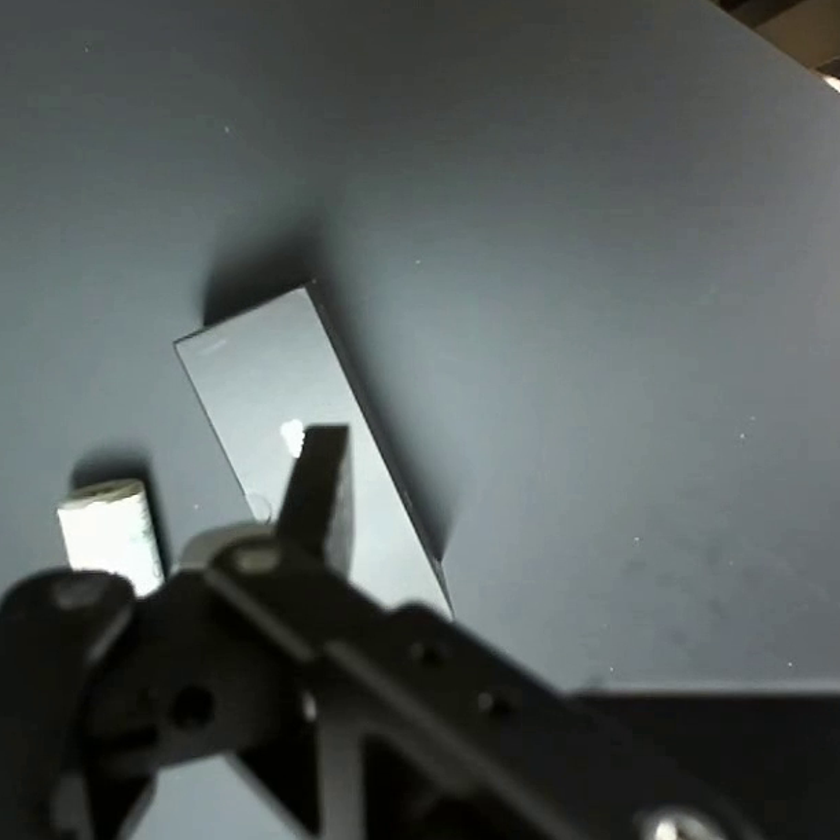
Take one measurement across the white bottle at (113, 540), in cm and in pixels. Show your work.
Physical span ≈ 5.0 cm
Opposite edges: (66, 551), (154, 531)
Span in pixels = √((154 − 66)² + (551 − 531)²) = 90 px
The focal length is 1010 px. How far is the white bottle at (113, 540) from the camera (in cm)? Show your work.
Distance = focal length × physical span ÷ span in pixels = 1010 × 5.0 ÷ 90 = 56.1 cm
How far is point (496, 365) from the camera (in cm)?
64.2
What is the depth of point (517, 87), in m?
0.620
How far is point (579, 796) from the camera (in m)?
0.073
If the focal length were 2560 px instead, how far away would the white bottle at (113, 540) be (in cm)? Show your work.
Distance = focal length × physical span ÷ span in pixels = 2560 × 5.0 ÷ 90 = 142.2 cm
